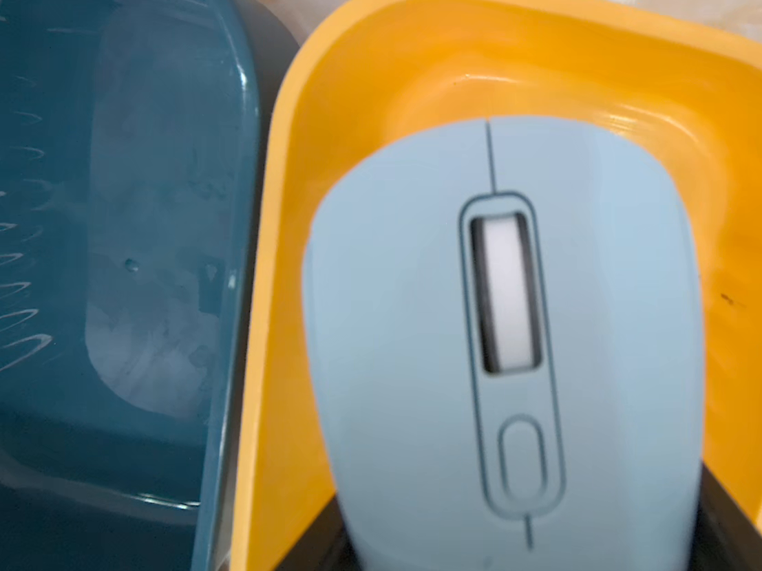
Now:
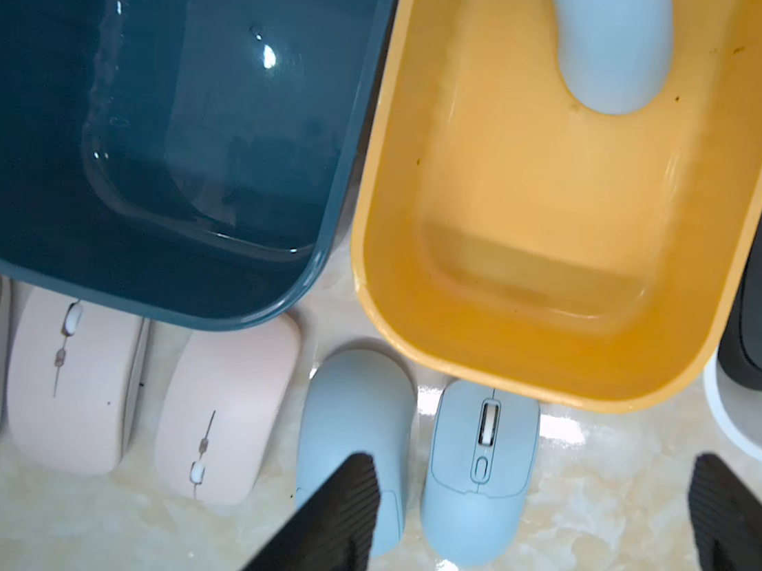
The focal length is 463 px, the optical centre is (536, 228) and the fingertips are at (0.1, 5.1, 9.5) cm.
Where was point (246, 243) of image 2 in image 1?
[158, 504]
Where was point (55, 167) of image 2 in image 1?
out of view
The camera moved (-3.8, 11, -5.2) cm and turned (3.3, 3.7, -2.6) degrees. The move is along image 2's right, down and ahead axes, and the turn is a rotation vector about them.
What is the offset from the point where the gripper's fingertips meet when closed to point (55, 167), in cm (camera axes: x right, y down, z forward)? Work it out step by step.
In image 1: out of view, so can't triangulate
Depth by eye: about 20.7 cm
Right of the camera: about -21.6 cm
Down from the camera: about -2.5 cm
From the fingertips = (right, down, depth) - fingertips = (-21.6, -2.5, 20.7) - (0.1, 5.1, 9.5) = (-21.7, -7.6, 11.2) cm
Between the fingers? no
